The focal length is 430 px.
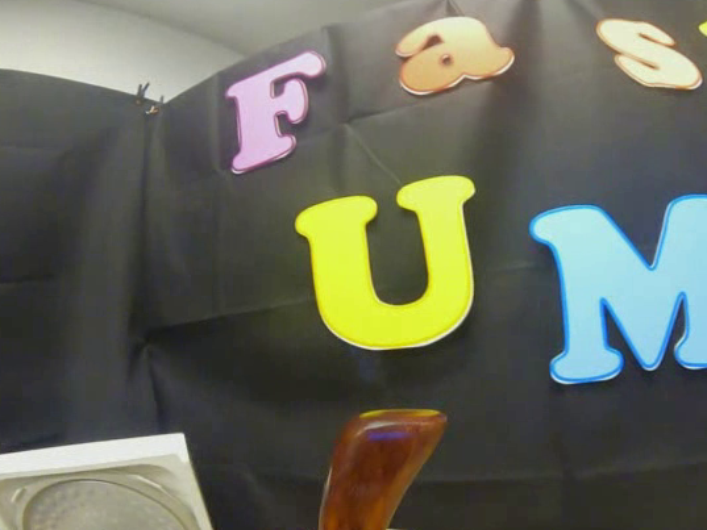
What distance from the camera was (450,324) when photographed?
70.1 centimetres

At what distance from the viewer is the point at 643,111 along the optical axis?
620 mm

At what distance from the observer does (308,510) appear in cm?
73.2

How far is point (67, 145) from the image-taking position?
3.319 feet

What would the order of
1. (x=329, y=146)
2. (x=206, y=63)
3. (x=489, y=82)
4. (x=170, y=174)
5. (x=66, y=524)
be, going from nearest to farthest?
(x=66, y=524), (x=489, y=82), (x=329, y=146), (x=170, y=174), (x=206, y=63)

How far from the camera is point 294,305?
850 mm

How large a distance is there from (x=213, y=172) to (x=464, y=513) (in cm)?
106.4

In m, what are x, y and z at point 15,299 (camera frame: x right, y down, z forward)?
(-0.801, 0.036, 0.775)

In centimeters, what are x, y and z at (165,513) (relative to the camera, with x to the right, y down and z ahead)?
(-19.6, 27.6, 32.9)

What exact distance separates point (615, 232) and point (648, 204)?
9.2cm

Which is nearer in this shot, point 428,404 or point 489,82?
point 428,404

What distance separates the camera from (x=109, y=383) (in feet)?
3.04

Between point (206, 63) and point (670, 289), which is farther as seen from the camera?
point (206, 63)

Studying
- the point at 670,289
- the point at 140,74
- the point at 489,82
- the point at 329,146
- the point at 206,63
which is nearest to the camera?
the point at 670,289

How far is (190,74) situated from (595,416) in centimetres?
286.4

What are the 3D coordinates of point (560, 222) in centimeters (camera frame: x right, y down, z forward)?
(34.5, -9.6, 65.8)

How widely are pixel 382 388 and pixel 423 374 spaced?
8.4 cm

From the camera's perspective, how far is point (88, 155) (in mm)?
1076

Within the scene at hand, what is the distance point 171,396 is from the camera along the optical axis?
3.087 feet

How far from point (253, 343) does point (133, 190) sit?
0.75 m

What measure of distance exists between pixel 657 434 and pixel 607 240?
36.8 cm

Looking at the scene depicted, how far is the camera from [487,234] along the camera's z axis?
0.72 m

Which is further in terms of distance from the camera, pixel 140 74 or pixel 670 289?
pixel 140 74
